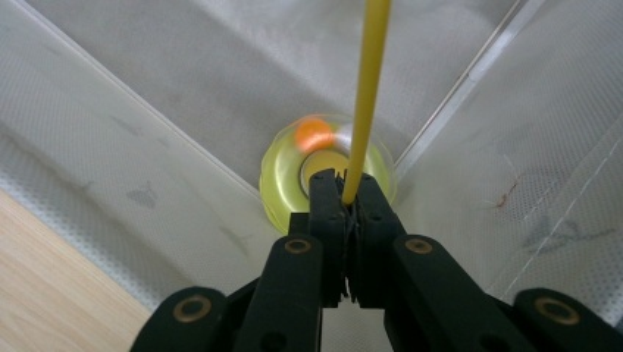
point <529, 182> behind point <384, 254> (depth) (centimeters)	3.5
point <174, 97> behind point <491, 213> (depth) (centimeters)	13.3
point <274, 16> behind point <557, 121> (depth) (centimeters)	12.9
distance from camera to point <221, 104> (centimeters)	25.7
